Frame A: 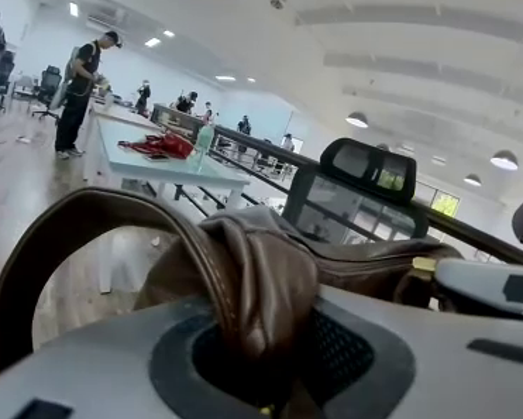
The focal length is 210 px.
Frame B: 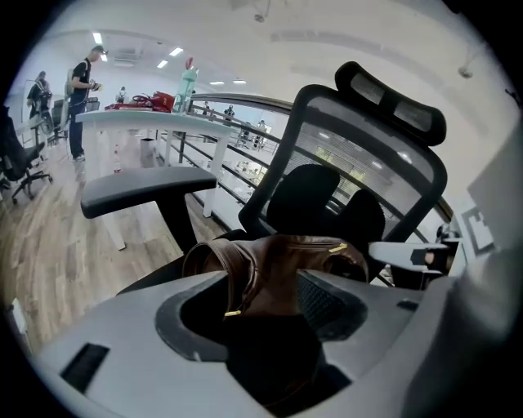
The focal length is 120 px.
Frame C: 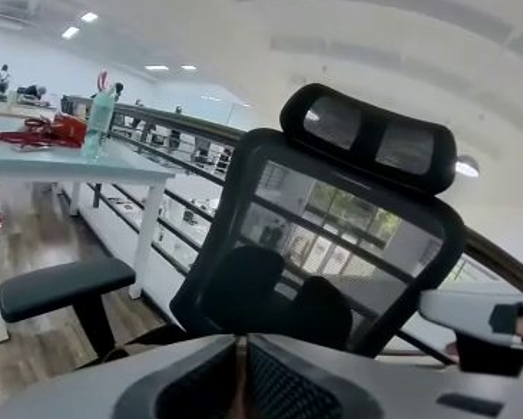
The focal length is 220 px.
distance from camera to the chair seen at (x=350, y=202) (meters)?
0.42 metres.

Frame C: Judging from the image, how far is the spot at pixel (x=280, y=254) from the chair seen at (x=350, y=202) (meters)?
0.18 metres.

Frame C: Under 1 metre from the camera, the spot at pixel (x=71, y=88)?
No.

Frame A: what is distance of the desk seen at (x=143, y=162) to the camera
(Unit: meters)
0.88 metres.

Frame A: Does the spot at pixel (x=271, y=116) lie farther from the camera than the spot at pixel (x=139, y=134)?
Yes.

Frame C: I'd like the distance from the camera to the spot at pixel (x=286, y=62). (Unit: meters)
4.36 metres.

